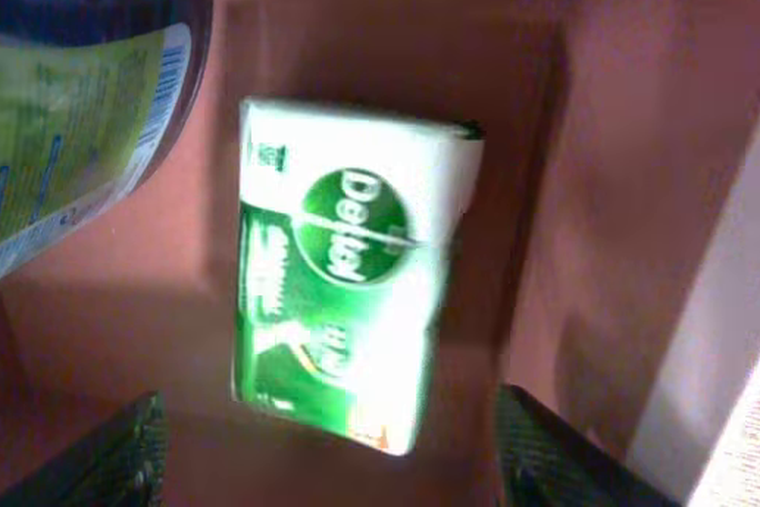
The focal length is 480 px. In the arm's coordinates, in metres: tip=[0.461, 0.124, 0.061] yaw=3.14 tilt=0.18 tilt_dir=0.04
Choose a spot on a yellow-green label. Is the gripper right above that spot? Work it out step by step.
Yellow-green label: at (0, 141)
Going straight down, the gripper lands at: (341, 317)
Offset right in the image: about -0.049 m
Offset up in the image: about 0.055 m
Image right, in the arm's axes = (cos(yaw), sin(yaw)) = (cos(3.14), sin(3.14)) = (-1.000, 0.002)
Image up, in the arm's axes = (-sin(yaw), cos(yaw)) = (-0.002, -1.000)
Move = offset right * image right + offset up * image up = -0.049 * (-1.000, 0.002) + 0.055 * (-0.002, -1.000) = (0.049, -0.055) m
New position = tip + move = (0.461, 0.124) + (0.049, -0.055) = (0.510, 0.069) m
Distance to move = sqrt(0.049^2 + (-0.055)^2) = 0.074 m
Lined up (within 0.02 m)? 0.074 >= 0.02, so no
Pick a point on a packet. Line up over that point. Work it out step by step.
Packet: at (344, 274)
Going straight down, the gripper lands at: (341, 317)
Offset right in the image: about 0.001 m
Offset up in the image: about 0.013 m
Image right, in the arm's axes = (cos(yaw), sin(yaw)) = (cos(3.14), sin(3.14)) = (-1.000, 0.002)
Image up, in the arm's axes = (-sin(yaw), cos(yaw)) = (-0.002, -1.000)
Move = offset right * image right + offset up * image up = 0.001 * (-1.000, 0.002) + 0.013 * (-0.002, -1.000) = (-0.001, -0.013) m
New position = tip + move = (0.461, 0.124) + (-0.001, -0.013) = (0.460, 0.111) m
Distance to move = sqrt((-0.001)^2 + (-0.013)^2) = 0.013 m
Already lined up (within 0.02 m)? 0.013 < 0.02, so yes
